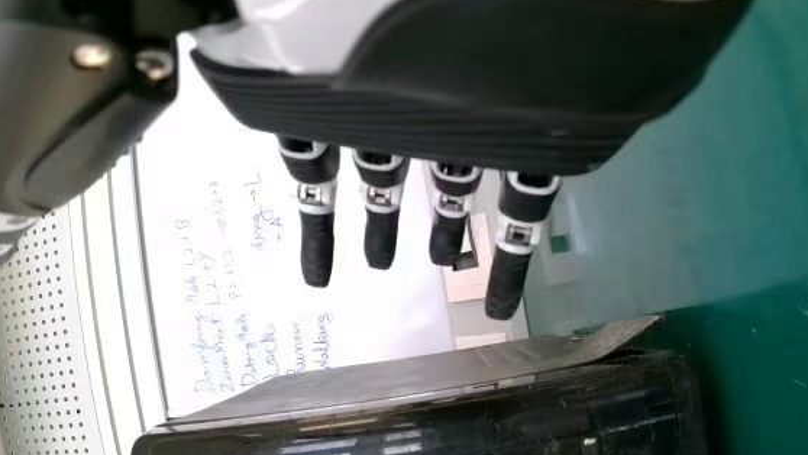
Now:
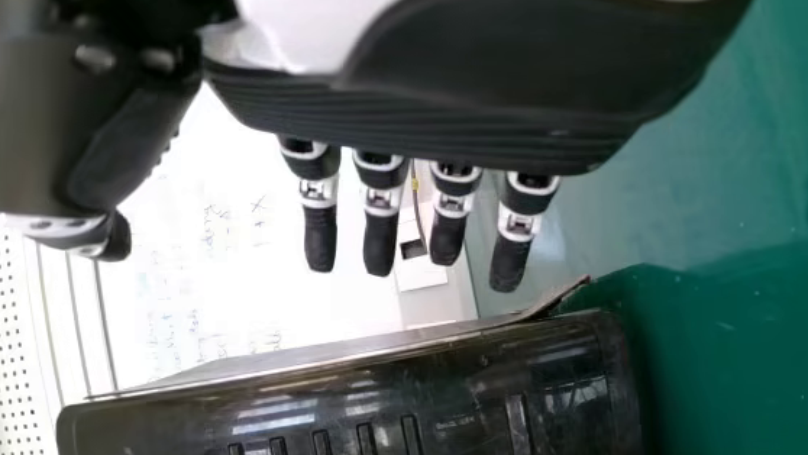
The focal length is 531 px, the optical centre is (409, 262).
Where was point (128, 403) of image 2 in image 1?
[206, 435]
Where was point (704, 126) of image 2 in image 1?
[793, 191]
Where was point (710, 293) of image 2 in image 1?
[786, 350]
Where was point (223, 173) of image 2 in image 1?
[275, 179]
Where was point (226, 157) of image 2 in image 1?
[278, 163]
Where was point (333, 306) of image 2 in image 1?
[383, 314]
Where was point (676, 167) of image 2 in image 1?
[760, 225]
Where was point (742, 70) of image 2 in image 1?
out of view
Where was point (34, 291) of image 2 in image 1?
[82, 293]
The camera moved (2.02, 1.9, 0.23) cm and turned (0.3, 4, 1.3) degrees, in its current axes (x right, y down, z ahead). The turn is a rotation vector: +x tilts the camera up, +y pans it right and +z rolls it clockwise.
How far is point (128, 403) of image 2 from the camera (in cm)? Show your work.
Same point in image 1: (206, 435)
Lens distortion: too large to triangulate
Estimated depth: about 21.3 cm
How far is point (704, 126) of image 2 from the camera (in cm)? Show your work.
Same point in image 1: (793, 191)
Lens distortion: too large to triangulate
Estimated depth: about 15.4 cm
